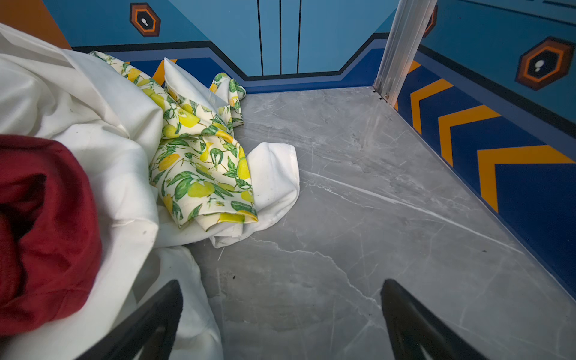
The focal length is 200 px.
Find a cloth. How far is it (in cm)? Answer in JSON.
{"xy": [51, 246], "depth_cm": 12.1}
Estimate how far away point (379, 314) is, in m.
0.15
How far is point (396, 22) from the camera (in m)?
0.37
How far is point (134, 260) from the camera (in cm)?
11.3
